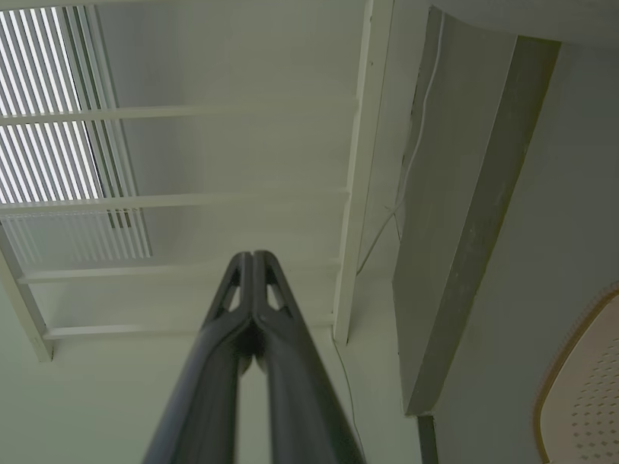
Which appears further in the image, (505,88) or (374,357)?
(374,357)

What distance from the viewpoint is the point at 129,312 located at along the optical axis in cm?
98.1

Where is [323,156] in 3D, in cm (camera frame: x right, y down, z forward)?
(3.6, -20.6, 104.4)

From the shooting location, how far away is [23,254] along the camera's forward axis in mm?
863

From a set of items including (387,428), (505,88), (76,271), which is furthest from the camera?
(387,428)

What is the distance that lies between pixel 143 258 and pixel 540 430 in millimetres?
862

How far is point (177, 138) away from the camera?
37.28 inches

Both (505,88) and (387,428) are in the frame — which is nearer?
(505,88)

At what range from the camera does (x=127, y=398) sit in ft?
3.071

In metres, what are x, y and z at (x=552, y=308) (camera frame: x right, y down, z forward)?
(0.380, 0.122, 0.658)

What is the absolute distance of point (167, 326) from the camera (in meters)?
0.973

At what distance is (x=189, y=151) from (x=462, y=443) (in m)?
0.982

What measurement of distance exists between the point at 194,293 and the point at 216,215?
0.235m

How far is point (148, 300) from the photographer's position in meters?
1.000

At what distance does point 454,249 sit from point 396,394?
0.496 metres

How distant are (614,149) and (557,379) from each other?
302 mm

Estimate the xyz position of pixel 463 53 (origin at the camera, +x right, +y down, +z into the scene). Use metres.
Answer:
(0.278, -0.328, 0.737)

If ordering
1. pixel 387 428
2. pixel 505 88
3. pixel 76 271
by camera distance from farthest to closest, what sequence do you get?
pixel 387 428 > pixel 76 271 > pixel 505 88

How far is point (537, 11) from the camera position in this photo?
244 millimetres

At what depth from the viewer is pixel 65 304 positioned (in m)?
0.950

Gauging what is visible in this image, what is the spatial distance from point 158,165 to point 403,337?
0.816 meters

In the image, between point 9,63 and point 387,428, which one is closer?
point 9,63

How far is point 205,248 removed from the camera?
1088 millimetres
